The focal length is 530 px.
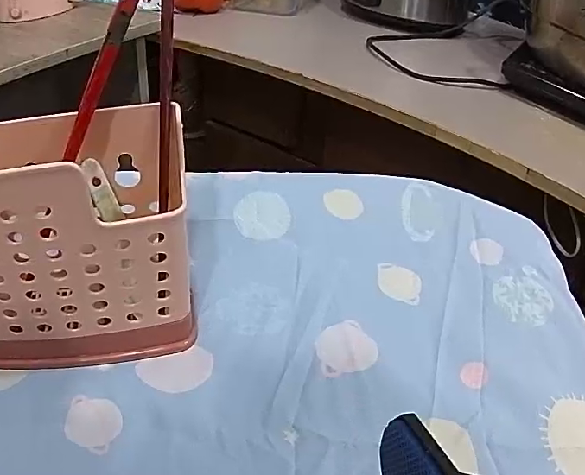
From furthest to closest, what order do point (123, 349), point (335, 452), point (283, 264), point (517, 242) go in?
point (517, 242) > point (283, 264) > point (123, 349) > point (335, 452)

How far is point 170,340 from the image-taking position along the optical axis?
335 mm

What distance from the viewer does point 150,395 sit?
0.307m

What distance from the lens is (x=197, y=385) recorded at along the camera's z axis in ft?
1.036

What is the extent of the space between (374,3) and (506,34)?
0.332 metres

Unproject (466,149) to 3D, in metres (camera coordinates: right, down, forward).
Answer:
(0.200, -0.099, 0.584)

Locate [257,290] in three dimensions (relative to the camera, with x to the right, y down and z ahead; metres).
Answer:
(-0.024, 0.038, 0.381)

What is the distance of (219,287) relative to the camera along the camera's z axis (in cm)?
38.2

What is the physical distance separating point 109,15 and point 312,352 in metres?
0.708

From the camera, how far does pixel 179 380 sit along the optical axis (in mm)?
318

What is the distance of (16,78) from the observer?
61.3 centimetres

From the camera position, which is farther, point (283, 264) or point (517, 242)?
point (517, 242)

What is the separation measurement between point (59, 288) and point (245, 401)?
129mm

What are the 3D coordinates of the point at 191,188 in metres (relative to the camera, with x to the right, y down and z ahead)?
(-0.085, -0.042, 0.450)

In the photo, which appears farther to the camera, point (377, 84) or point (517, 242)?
point (377, 84)

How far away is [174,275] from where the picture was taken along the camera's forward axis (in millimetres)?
309

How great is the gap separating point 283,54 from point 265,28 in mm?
137

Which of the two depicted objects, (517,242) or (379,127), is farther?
(379,127)

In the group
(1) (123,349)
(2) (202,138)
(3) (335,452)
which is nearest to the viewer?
(3) (335,452)

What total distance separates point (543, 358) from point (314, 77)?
0.463m

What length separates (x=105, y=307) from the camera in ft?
0.999

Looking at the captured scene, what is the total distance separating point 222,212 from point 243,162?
58.4 cm

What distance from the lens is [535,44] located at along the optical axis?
71.2 centimetres
